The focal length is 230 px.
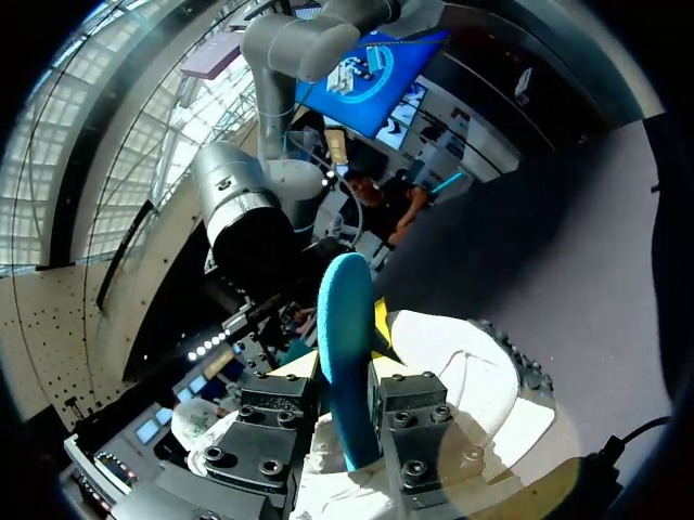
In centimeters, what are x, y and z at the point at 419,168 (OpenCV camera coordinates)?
(73.2, -95.9, 203.9)

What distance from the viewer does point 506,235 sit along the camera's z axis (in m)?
0.250

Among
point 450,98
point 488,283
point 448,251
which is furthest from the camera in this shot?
point 450,98

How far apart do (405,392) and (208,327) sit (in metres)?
6.265

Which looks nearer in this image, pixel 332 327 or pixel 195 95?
pixel 332 327

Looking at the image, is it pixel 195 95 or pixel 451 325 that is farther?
pixel 195 95

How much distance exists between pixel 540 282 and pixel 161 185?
6.182m

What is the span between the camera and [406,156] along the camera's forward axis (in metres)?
4.100

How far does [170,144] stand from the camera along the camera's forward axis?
3.376m

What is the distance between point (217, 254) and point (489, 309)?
0.866ft

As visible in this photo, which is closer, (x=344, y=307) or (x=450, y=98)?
(x=344, y=307)

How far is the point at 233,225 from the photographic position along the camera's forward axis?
0.481 ft

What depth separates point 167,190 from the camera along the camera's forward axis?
159.84 inches

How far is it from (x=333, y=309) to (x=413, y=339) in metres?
0.048

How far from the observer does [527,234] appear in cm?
20.5

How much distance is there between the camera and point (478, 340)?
0.317 ft

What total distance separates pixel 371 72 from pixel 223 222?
1459 millimetres

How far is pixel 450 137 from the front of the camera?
6.637ft

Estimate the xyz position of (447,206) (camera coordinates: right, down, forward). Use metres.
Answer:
(0.297, -0.172, 0.603)

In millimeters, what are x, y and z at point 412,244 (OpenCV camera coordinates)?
(226, -71, 740)

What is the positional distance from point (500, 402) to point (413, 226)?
2.851 feet

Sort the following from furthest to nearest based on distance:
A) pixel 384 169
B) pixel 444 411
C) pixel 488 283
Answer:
pixel 384 169 > pixel 488 283 > pixel 444 411

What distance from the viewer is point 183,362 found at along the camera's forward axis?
4517 millimetres
